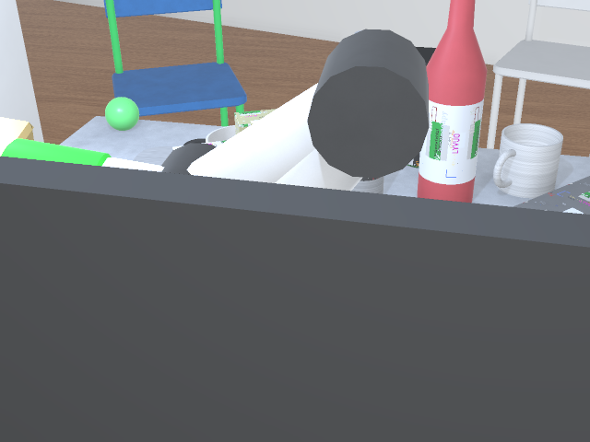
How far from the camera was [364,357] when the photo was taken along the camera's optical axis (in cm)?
25.4

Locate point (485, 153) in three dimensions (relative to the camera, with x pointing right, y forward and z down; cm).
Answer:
(29.7, 116.4, -10.6)

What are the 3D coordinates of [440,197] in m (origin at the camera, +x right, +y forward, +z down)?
(0.194, 0.998, -0.031)

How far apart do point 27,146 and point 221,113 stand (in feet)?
7.85

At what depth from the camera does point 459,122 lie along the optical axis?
94.3 cm

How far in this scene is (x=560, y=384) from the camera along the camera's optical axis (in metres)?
0.24

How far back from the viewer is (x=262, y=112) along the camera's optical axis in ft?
2.86

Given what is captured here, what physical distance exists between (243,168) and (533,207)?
54.5 cm

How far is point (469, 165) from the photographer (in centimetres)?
98.0

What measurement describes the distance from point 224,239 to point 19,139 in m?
0.40

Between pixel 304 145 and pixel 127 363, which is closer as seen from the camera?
pixel 127 363

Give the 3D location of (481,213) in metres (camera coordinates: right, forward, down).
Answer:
(0.058, 0.232, -0.002)

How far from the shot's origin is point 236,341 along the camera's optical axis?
0.27 m

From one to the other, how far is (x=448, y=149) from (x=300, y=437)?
2.395 feet

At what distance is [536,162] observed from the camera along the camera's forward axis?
1006 millimetres

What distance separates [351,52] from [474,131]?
0.50 m

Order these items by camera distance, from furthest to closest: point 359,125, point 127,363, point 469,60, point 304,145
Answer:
1. point 469,60
2. point 304,145
3. point 359,125
4. point 127,363

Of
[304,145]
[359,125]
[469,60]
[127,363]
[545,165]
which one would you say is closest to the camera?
[127,363]

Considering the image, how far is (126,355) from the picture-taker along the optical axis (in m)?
0.28

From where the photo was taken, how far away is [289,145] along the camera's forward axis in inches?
20.31

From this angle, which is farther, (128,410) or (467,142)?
(467,142)

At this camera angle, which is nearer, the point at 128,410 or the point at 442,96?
the point at 128,410

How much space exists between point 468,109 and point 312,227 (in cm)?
74.7
